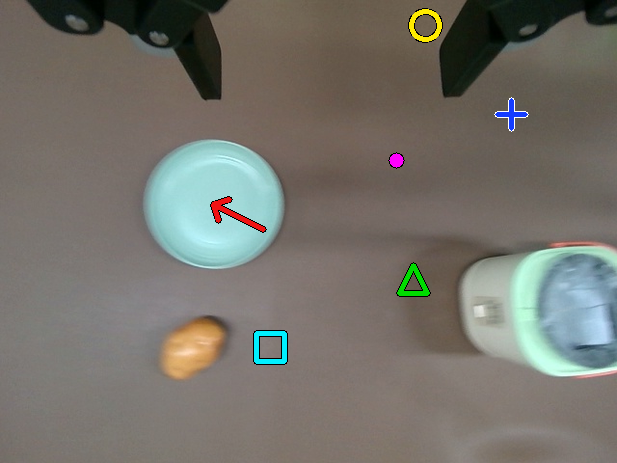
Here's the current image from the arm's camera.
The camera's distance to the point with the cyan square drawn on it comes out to 56.8 centimeters.
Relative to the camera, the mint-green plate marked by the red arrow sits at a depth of 58.0 centimeters.
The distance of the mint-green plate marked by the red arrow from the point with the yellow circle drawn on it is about 52.3 centimeters.
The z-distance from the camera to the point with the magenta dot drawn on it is 64.7 centimeters.
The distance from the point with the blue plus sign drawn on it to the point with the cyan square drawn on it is 61.1 centimeters.
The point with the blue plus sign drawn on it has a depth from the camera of 69.7 centimeters.
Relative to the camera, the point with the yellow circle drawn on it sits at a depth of 69.8 centimeters.
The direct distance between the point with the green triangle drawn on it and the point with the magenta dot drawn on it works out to 20.6 centimeters.
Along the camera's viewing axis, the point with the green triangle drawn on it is 61.8 centimeters out.
